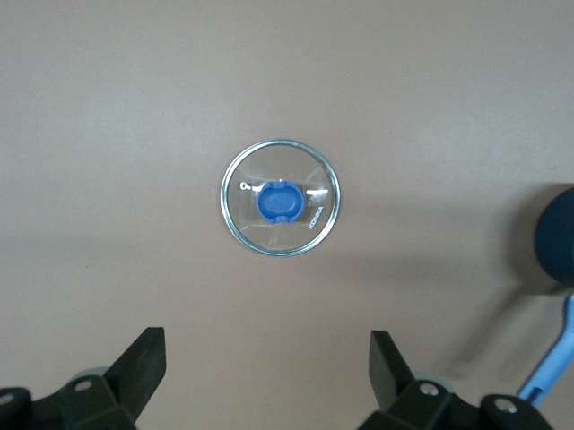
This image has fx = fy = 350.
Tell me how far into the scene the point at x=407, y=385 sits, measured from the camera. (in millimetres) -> 112 millimeters from the camera.
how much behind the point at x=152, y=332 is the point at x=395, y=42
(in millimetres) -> Approximately 339 millimeters.
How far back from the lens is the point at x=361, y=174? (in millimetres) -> Roughly 509 millimeters from the viewpoint.
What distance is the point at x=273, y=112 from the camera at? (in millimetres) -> Roughly 495 millimeters.
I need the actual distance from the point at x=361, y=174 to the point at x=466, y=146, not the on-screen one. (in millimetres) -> Close to 158 millimeters.
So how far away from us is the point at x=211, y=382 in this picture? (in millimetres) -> Estimated at 558 millimeters.
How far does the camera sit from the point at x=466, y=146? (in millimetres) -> It's 504 millimeters away.
